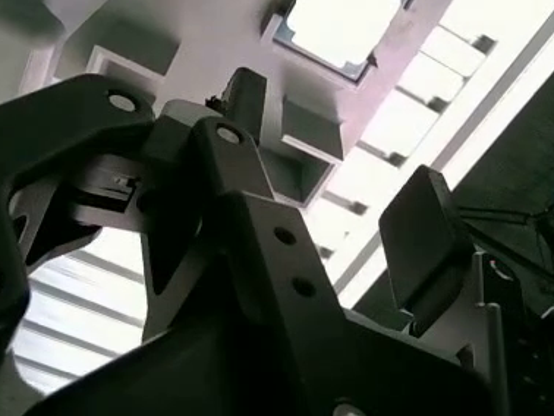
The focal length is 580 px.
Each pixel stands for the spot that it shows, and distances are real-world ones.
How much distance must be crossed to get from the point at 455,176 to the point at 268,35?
0.465 feet

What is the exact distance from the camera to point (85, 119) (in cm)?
10.2

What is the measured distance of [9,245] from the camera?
7.4cm

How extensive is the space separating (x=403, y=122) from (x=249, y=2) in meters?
0.107

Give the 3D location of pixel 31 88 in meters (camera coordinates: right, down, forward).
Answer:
(-0.066, -0.032, 0.157)

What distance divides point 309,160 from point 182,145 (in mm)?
202

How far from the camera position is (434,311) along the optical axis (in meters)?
0.127

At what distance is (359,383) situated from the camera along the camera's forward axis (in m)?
0.074

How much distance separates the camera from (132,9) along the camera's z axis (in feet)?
0.921

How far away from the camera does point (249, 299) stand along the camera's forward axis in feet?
0.274

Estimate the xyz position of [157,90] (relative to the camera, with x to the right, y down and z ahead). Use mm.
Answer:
(-63, -62, 306)

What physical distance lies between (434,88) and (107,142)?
0.241 metres

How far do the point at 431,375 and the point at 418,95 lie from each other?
245 mm

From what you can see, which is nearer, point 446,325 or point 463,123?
point 446,325

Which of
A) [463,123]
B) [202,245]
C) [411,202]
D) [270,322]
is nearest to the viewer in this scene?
[270,322]

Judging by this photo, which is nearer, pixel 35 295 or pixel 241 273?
pixel 241 273

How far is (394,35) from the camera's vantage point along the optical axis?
28.3 centimetres

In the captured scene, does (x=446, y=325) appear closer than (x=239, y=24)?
Yes

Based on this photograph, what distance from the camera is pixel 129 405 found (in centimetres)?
6.5

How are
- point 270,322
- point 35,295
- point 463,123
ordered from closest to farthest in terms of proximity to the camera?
point 270,322
point 463,123
point 35,295

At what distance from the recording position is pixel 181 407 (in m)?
0.068

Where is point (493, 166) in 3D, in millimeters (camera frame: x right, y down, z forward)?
(488, -94, 1293)

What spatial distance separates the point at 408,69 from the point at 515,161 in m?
1.092
